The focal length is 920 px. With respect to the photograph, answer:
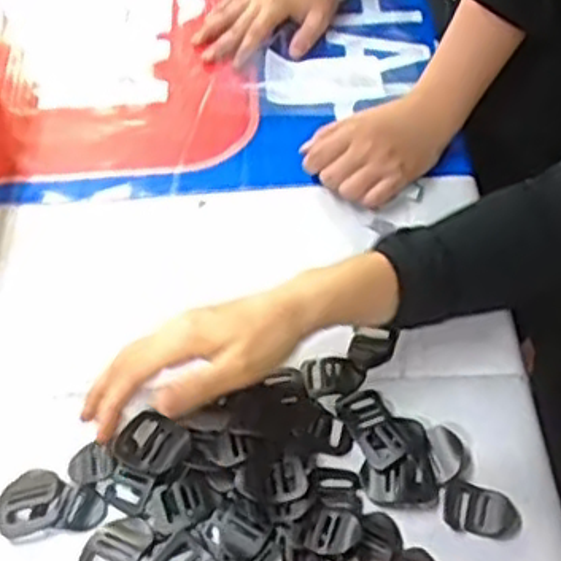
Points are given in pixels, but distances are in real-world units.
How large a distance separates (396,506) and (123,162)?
37.3cm

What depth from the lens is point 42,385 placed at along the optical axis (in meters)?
0.64

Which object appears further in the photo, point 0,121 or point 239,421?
point 0,121

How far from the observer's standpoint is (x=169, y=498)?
565 mm

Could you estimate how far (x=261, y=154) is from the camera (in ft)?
2.50

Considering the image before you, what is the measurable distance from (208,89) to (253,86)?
4.0 centimetres

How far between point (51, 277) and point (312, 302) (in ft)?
0.80

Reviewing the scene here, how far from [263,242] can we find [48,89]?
27.0 centimetres

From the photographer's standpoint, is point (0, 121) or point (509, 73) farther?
point (0, 121)

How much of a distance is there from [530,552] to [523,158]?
0.36 metres

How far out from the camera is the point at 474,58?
700 mm

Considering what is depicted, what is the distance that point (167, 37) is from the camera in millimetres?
867

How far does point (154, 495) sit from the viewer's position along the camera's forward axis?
22.35 inches

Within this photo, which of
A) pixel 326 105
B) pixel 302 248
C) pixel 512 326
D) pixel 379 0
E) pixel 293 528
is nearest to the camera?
pixel 293 528

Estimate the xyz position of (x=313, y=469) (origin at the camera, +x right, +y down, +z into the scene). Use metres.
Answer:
(0.021, 0.119, 0.574)

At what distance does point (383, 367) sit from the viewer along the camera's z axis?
0.63 meters

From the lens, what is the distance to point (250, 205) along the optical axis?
727 mm

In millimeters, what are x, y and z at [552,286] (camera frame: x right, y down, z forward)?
(188, 4, 627)

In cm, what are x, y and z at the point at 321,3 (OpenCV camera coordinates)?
(3.8, -25.1, 83.9)

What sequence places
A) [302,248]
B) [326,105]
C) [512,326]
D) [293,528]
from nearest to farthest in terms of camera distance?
1. [293,528]
2. [512,326]
3. [302,248]
4. [326,105]

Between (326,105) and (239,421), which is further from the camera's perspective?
(326,105)

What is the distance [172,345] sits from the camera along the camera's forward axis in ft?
1.82

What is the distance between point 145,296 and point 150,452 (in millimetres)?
144
